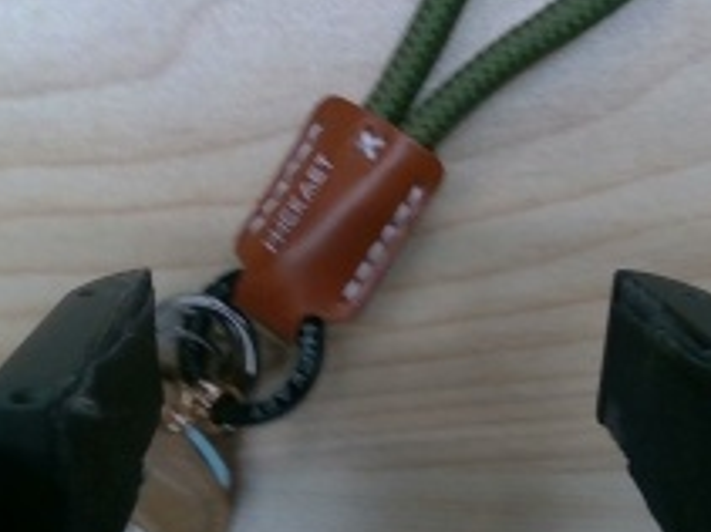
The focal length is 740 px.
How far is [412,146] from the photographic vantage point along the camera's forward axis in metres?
0.12

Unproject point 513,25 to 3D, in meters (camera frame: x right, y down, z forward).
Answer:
(0.027, -0.041, 0.127)

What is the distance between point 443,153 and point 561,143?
2.0 cm

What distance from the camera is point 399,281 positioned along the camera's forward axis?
13.2 centimetres

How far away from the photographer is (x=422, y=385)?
134mm

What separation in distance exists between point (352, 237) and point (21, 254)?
63 mm

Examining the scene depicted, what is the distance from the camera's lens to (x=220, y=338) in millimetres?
125

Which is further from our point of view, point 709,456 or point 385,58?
point 385,58

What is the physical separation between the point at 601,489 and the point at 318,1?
0.332 feet

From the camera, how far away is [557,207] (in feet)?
0.43

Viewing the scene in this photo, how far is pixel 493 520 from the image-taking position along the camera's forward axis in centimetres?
13.6

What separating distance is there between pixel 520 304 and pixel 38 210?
0.09 metres

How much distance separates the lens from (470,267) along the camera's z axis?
132mm

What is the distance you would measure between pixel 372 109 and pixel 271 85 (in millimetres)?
20

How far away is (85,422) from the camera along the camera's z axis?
0.230 ft

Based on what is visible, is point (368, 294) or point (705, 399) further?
point (368, 294)

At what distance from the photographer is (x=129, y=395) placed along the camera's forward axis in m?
0.08

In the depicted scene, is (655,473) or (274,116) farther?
(274,116)

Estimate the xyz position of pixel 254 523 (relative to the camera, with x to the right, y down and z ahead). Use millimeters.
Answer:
(-19, 49, 137)

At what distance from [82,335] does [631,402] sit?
65 mm

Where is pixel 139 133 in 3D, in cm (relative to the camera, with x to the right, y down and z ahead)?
(-3.9, -2.4, 13.0)
